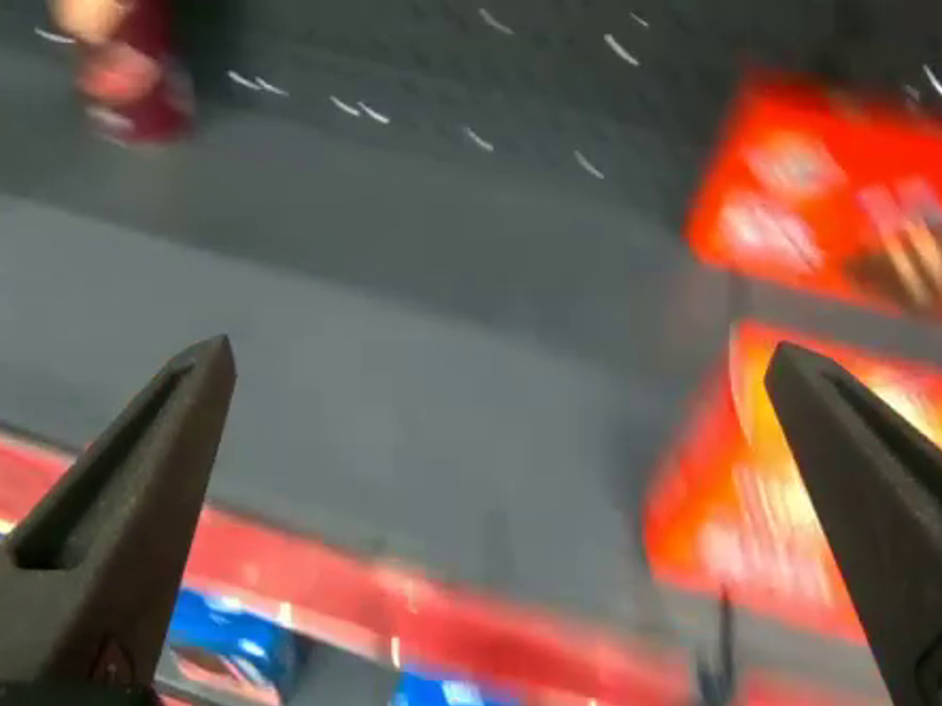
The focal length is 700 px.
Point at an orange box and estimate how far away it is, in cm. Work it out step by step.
Pixel: (911, 213)
Opposite edges: (881, 310), (931, 118)
Size in the image = √((931 − 881)² + (310 − 118)²) = 198 px
Actual size ≈ 10.1 cm
Distance from the camera = focal length × actual size ÷ size in the image = 700 × 10.1 ÷ 198 = 35.7 cm
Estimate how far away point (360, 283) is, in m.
0.373
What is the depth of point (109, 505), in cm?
8.6
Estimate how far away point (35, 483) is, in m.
0.300
